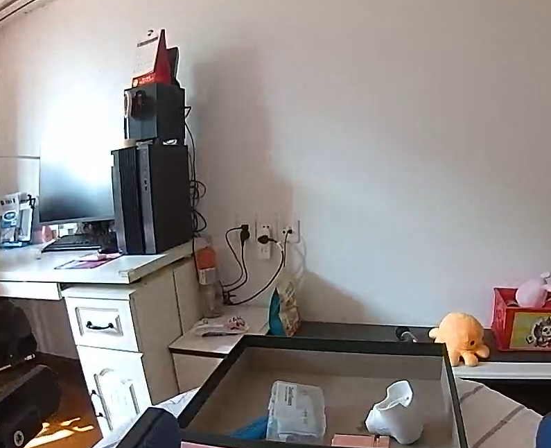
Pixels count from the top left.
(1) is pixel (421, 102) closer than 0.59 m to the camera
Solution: no
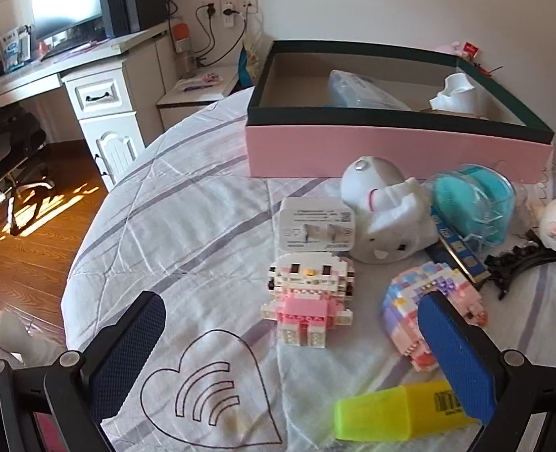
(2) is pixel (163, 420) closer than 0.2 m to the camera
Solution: yes
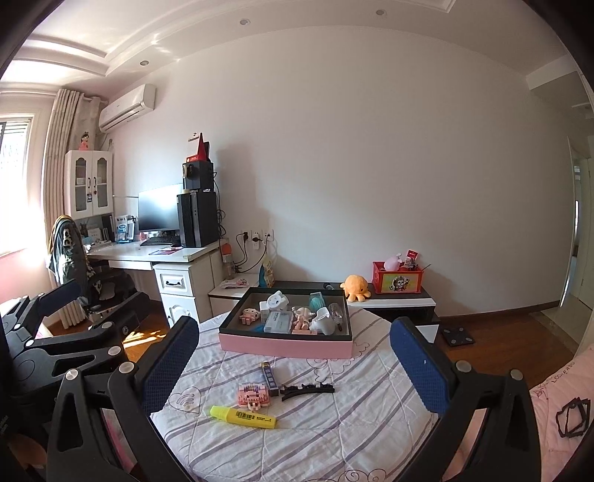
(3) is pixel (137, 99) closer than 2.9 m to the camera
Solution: yes
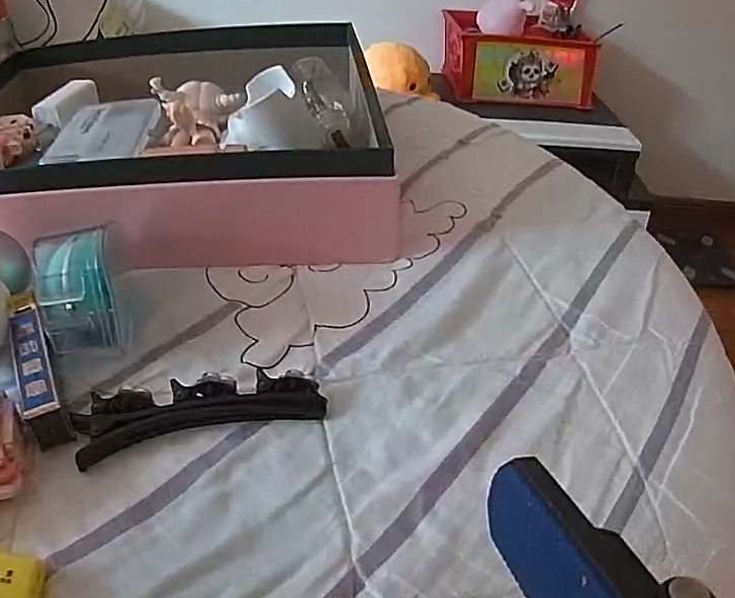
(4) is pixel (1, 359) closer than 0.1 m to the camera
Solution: no
